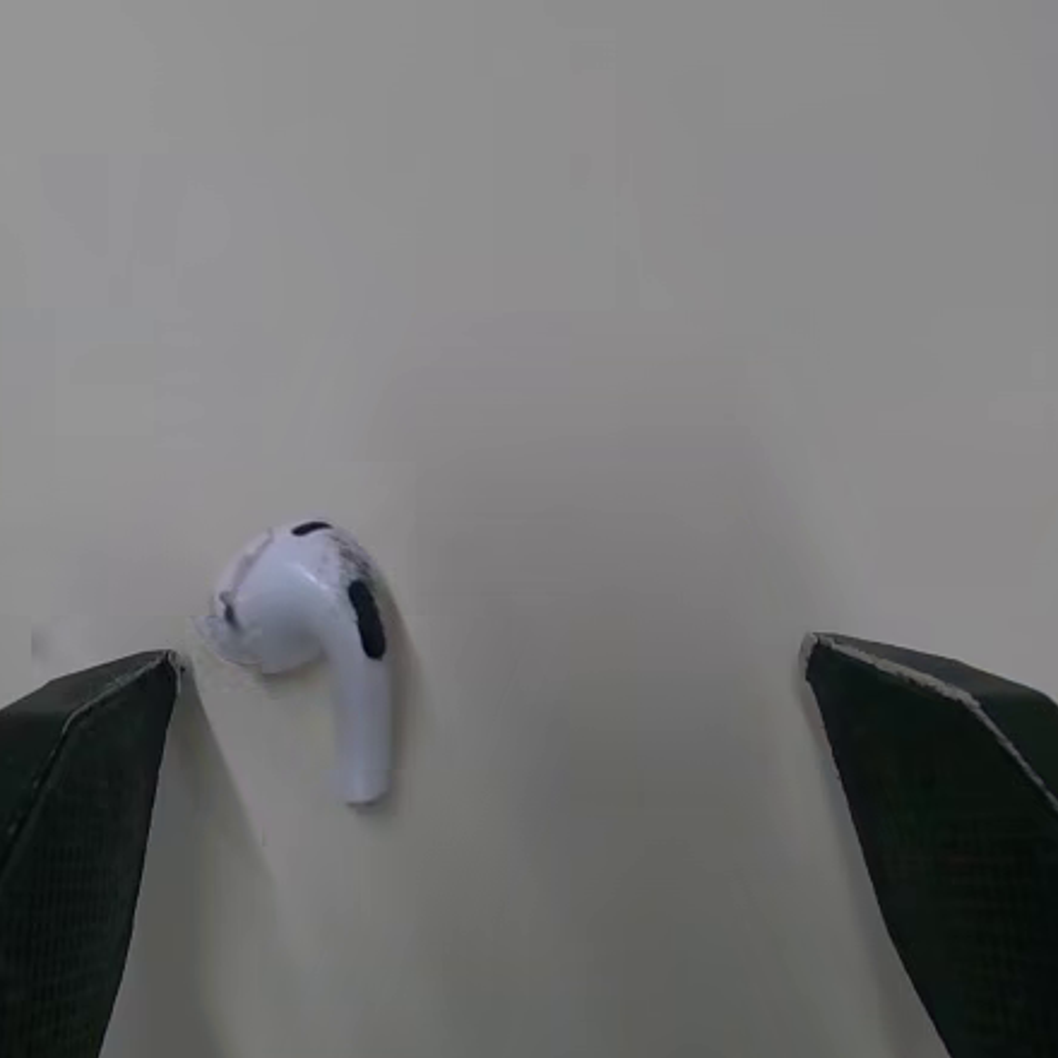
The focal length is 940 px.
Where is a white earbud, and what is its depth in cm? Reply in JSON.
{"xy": [296, 599], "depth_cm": 10.8}
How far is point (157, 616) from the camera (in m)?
0.11
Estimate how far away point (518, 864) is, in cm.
10.9
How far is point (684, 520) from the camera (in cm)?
11.4
